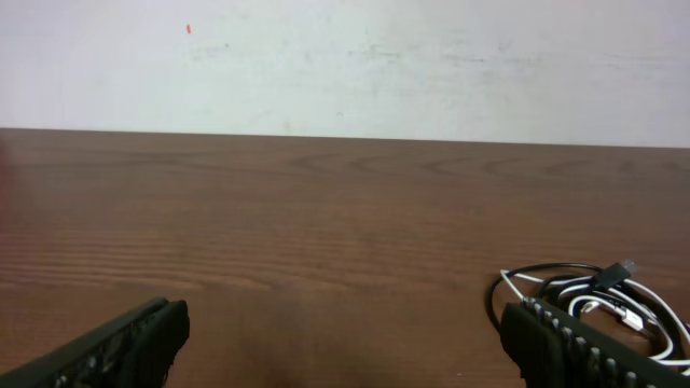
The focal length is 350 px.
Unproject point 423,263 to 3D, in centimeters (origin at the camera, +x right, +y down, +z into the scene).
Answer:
(7.6, 7.0, 35.4)

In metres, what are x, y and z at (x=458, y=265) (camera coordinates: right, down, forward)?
(0.112, 0.072, 0.353)

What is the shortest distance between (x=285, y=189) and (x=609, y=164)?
536 mm

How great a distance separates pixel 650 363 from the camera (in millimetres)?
61

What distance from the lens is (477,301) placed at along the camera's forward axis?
1.032 feet

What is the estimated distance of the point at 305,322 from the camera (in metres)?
0.287

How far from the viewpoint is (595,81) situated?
1.922 ft

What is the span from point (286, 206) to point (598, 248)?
0.362 meters

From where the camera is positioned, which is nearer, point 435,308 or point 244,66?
point 435,308

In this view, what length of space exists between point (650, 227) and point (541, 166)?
171 mm

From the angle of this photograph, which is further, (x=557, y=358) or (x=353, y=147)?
(x=353, y=147)

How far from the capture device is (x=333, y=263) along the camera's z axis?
347 millimetres

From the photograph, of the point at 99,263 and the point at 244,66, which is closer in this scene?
the point at 99,263

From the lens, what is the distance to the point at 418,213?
16.93 inches

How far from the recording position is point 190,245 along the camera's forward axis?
0.360 metres

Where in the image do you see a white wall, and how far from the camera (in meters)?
(345,65), 0.558 meters

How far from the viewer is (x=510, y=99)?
596 millimetres

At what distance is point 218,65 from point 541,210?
0.517 metres
